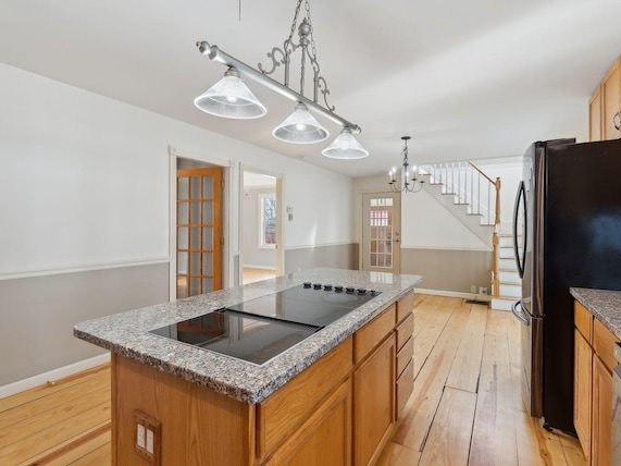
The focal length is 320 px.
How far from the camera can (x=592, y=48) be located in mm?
2051

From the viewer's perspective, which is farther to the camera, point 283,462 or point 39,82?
point 39,82

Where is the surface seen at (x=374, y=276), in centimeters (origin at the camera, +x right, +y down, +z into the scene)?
(48, 32, 242)

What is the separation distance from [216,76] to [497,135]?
3326 millimetres

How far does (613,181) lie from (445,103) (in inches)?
60.2

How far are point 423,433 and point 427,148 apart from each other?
3677mm

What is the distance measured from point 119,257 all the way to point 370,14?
2819 millimetres

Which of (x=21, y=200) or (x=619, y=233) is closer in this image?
(x=619, y=233)

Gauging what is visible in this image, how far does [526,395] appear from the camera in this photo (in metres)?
2.19

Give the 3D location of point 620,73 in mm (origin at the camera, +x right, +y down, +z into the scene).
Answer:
(2043, -1050, 2119)

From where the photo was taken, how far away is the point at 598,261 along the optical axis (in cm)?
184

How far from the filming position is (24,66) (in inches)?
93.3

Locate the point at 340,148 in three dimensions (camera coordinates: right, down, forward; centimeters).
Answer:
(18, -49, 188)

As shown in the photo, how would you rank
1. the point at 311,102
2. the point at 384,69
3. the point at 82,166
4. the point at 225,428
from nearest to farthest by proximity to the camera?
the point at 225,428 → the point at 311,102 → the point at 384,69 → the point at 82,166

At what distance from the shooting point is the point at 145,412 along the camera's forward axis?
1056mm

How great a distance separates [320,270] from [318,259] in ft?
10.6

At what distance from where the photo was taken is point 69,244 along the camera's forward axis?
8.79ft

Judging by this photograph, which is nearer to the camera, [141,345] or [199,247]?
[141,345]

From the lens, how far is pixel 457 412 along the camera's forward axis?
7.33 feet

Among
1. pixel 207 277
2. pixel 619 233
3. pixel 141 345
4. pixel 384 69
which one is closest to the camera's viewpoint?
pixel 141 345

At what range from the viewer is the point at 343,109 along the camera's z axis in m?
3.05

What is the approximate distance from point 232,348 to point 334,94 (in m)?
2.33

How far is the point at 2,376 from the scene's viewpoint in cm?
234
